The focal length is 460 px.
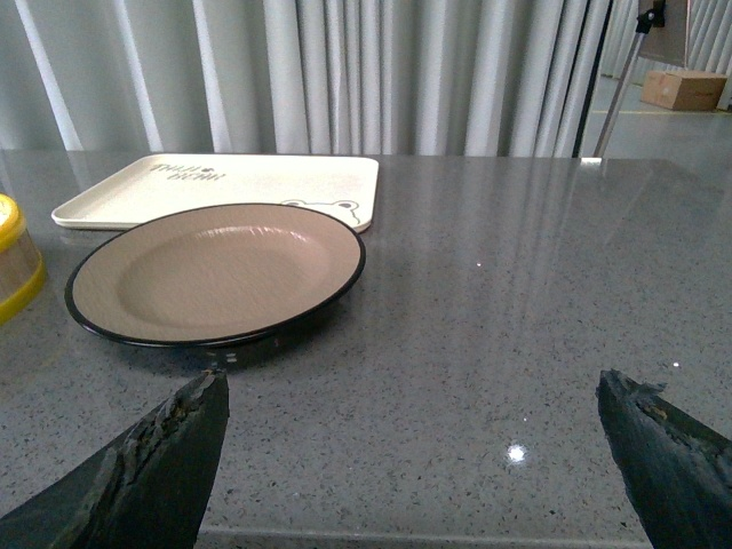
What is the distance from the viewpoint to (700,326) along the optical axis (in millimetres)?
364

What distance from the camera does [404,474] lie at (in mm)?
249

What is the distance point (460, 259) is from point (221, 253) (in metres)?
0.235

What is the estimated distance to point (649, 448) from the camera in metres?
0.084

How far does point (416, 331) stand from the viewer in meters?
0.362

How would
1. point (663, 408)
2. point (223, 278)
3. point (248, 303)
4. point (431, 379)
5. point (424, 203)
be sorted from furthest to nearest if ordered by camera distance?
point (424, 203)
point (223, 278)
point (248, 303)
point (431, 379)
point (663, 408)

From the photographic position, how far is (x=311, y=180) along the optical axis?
0.660 metres

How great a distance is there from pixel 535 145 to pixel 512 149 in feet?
0.126

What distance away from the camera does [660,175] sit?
0.691 m

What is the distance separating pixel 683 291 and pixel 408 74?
0.539 meters

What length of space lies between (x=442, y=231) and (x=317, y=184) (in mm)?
213

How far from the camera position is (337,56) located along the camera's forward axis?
0.715m

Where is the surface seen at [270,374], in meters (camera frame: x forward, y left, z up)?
(0.319, 0.067, -0.066)

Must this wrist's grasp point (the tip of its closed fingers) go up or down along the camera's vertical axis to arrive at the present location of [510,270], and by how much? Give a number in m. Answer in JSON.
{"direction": "up", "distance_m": 0.032}

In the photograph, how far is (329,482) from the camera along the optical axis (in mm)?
245

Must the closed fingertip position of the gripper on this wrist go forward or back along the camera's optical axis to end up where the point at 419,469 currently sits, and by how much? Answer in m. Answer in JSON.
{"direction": "forward", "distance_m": 0.151}

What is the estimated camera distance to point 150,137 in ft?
2.659

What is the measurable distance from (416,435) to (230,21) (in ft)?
2.333

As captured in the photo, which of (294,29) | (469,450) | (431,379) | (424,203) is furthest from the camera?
(294,29)

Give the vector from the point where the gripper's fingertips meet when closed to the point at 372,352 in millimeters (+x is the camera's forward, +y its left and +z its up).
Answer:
(239, 3, -31)

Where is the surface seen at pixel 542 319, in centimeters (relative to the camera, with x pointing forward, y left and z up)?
(37.5, -14.6, -3.2)

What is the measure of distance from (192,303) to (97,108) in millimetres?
654

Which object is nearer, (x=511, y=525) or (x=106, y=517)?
(x=106, y=517)

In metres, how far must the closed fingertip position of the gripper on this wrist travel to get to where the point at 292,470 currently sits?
0.180

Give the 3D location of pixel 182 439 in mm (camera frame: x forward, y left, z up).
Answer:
(79, 32, -28)

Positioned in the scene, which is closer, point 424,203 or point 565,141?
point 424,203

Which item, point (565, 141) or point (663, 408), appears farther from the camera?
point (565, 141)
